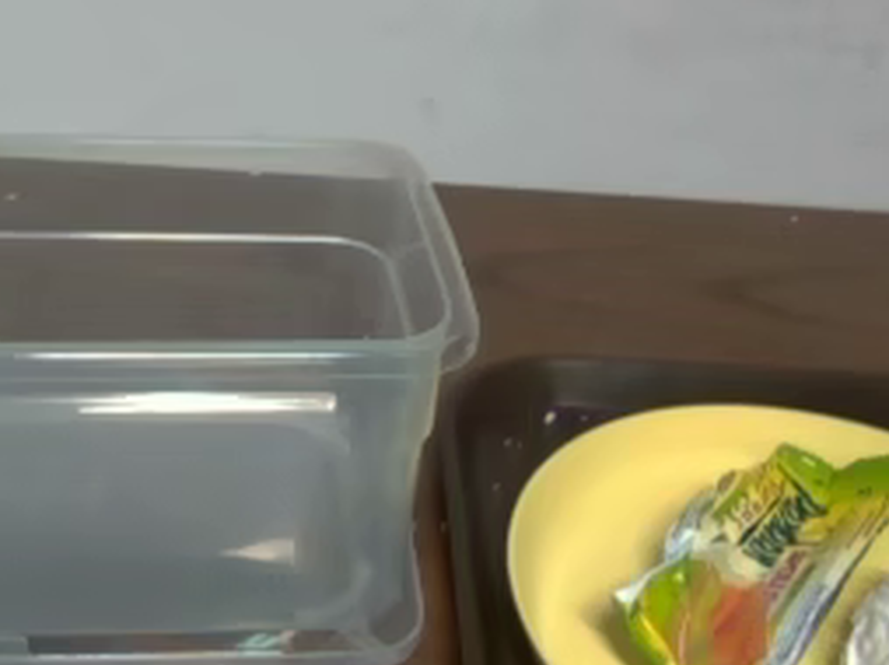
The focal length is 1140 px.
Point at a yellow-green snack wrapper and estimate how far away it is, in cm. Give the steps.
Position in the image: (771, 537)
Edge pixels: (681, 520), (831, 602)
Size in pixels = √((831 − 681)² + (602 − 520)²) = 171 px
True size ≈ 5.1 cm
Depth = focal length × true size / size in pixels = 1140 × 5.1 / 171 = 34.0 cm
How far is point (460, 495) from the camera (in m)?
0.37
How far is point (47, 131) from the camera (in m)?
0.59
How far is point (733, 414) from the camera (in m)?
0.39
